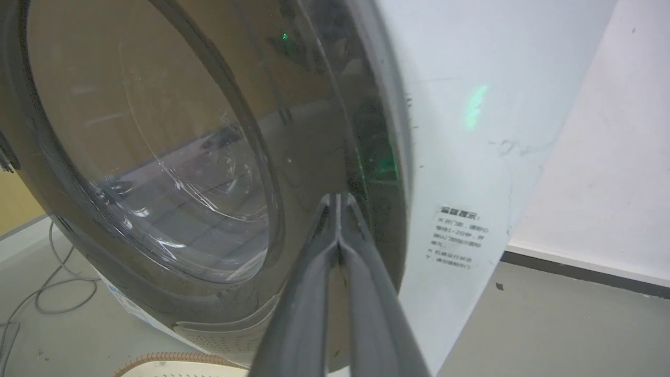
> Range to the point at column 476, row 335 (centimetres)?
57.6
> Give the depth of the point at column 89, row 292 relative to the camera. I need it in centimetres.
63.7
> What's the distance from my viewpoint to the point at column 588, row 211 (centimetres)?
61.3
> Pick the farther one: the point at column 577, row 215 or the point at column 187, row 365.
point at column 577, row 215
